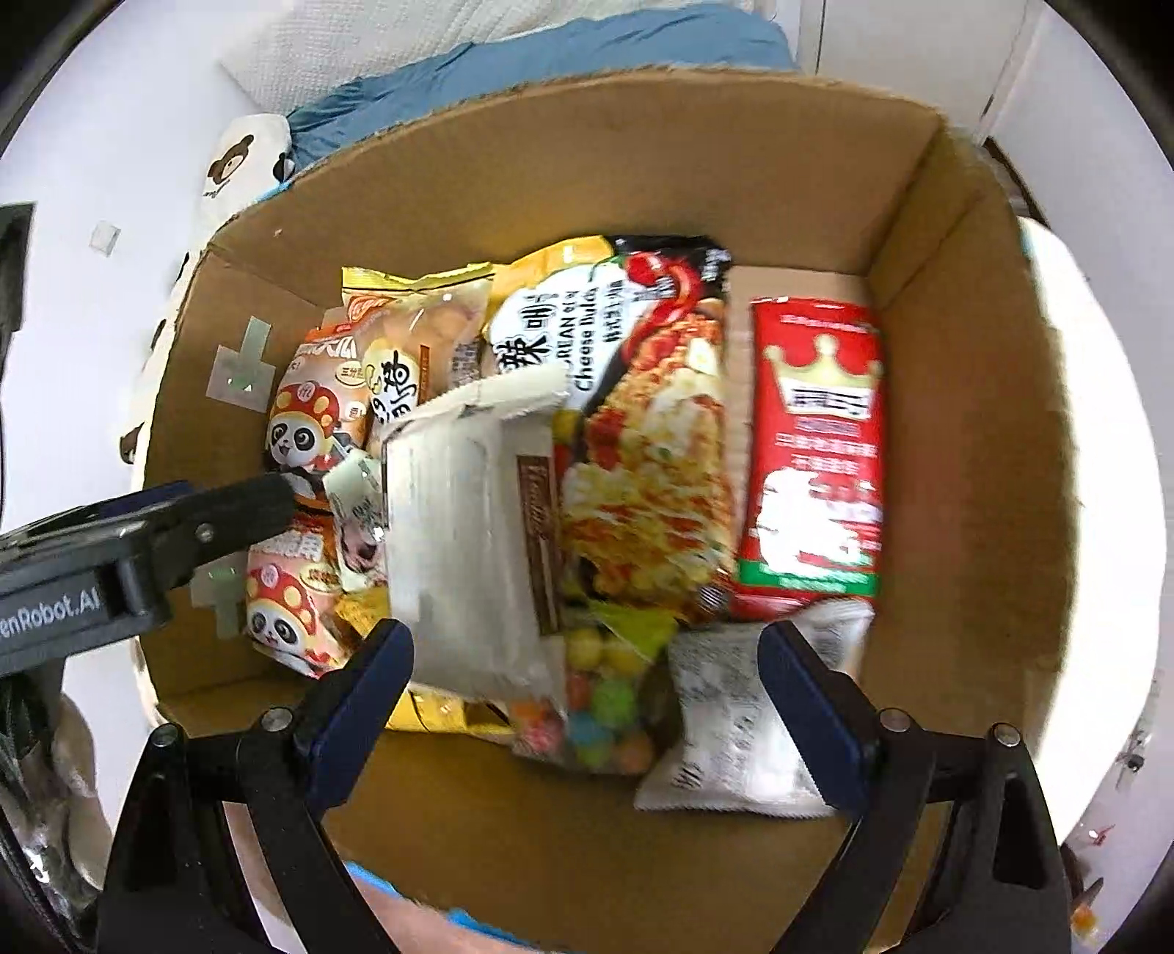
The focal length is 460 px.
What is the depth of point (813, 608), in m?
0.165
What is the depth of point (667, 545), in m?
0.167
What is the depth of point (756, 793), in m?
0.145
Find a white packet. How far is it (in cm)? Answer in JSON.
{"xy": [467, 461], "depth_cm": 14.3}
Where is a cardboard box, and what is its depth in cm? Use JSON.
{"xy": [800, 173], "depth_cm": 12.8}
